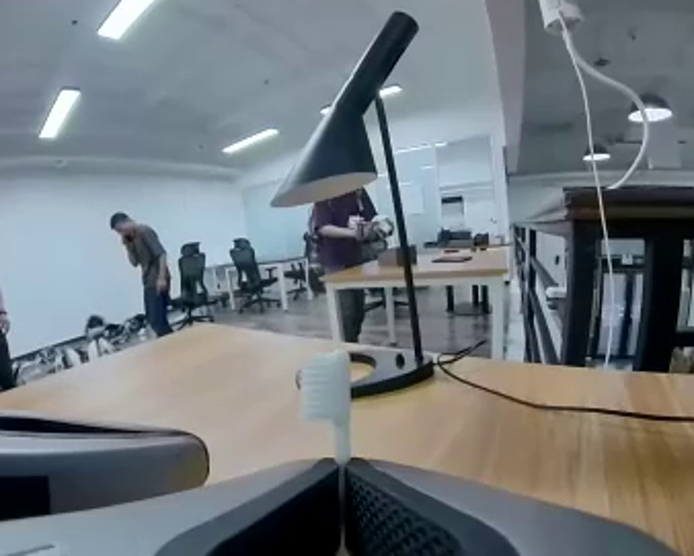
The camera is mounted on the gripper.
the depth at point x=148, y=161? Answer in a sentence.
Seen from the camera, point x=148, y=161 lies at a depth of 14.8 ft.
5 ft: is point x=321, y=68 farther than that from the camera?
yes
Tell me how far into the scene point x=255, y=23 sits, measured from the camera. Answer in a sentence.
Looking through the camera, point x=255, y=23 is about 9.3 ft away.
So how far away from us is point x=559, y=452 in this picture? Answer in a sentence.
From the viewpoint of this photo, point x=559, y=452 is 0.8 ft away.
Which one is closer to the lens, point x=458, y=167 or point x=516, y=456, in this image? Answer in a sentence.
Of point x=458, y=167 and point x=516, y=456, the camera is closer to point x=516, y=456.
